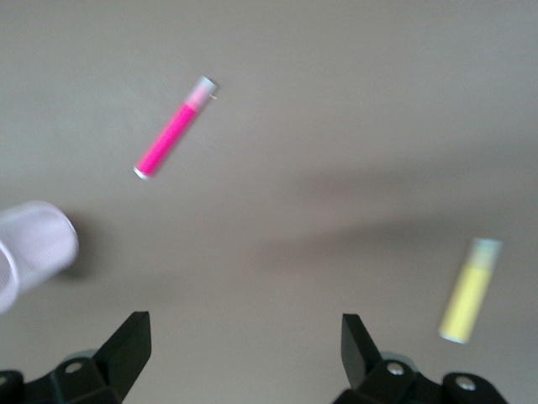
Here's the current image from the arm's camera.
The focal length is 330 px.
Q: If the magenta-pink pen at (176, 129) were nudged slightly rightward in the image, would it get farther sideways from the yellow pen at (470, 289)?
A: no
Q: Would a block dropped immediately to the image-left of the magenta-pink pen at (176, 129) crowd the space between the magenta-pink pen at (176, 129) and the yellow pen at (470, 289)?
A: no
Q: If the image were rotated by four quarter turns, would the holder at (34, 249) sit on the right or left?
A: left
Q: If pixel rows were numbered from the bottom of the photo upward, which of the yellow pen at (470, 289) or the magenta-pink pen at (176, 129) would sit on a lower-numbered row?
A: the yellow pen
